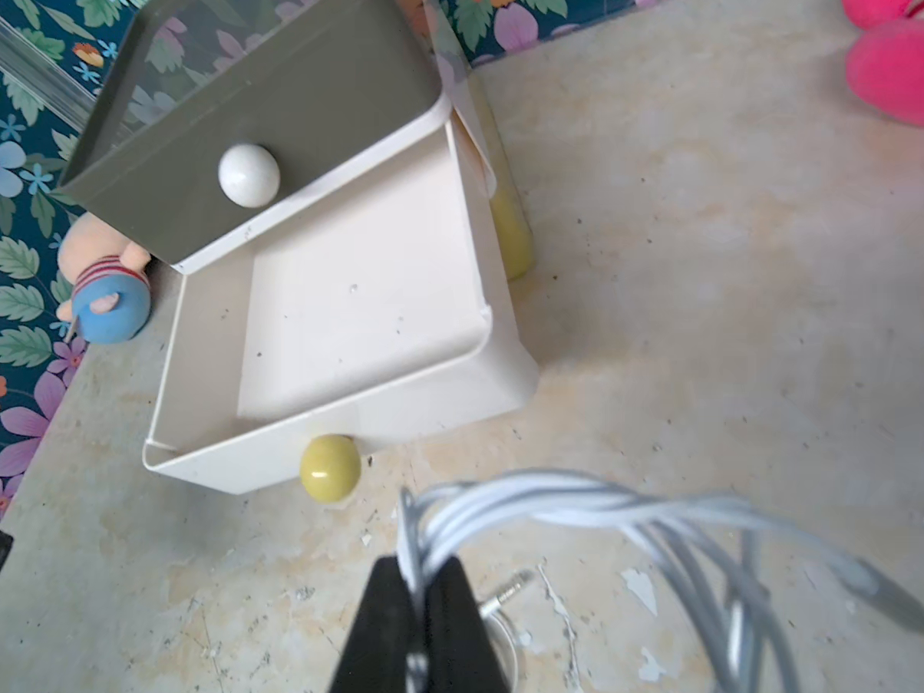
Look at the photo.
Which one is deeper in the image, the drawer at column 345, row 329 or the yellow knob?
drawer
Measure the width of the yellow knob from the image. (in millimeters)
27
how far is the yellow knob at column 330, row 457 from the drawer at column 345, row 329 in real life
(in millimeters)
88
